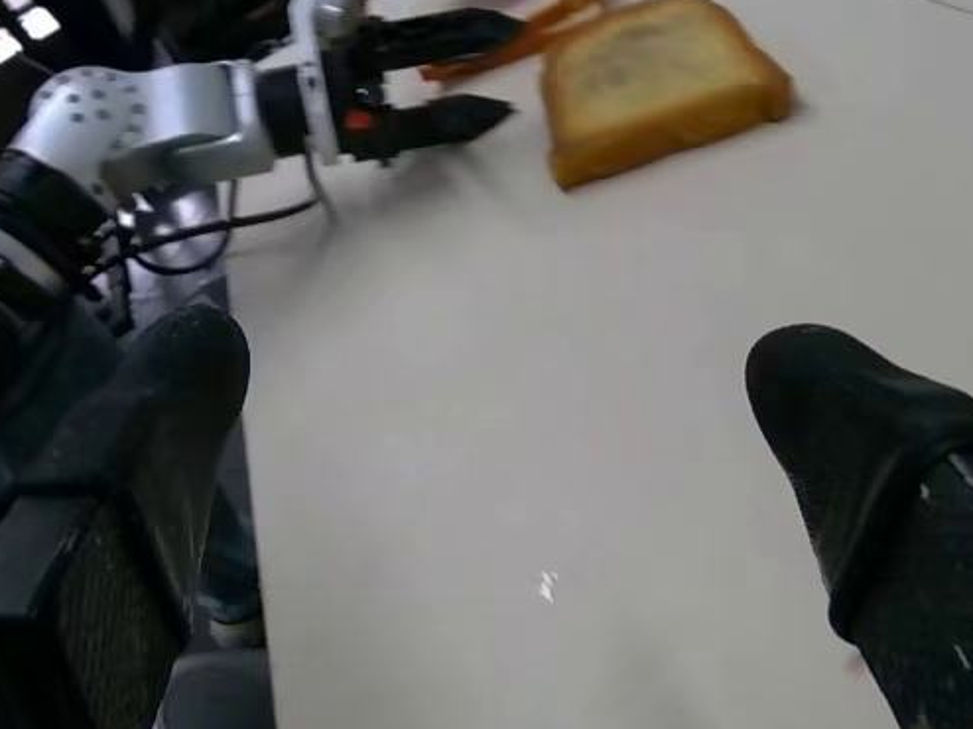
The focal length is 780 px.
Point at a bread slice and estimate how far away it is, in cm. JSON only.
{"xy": [660, 77], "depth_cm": 39.2}
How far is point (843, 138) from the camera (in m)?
0.34
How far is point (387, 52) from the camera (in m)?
0.42
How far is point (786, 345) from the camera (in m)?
0.10
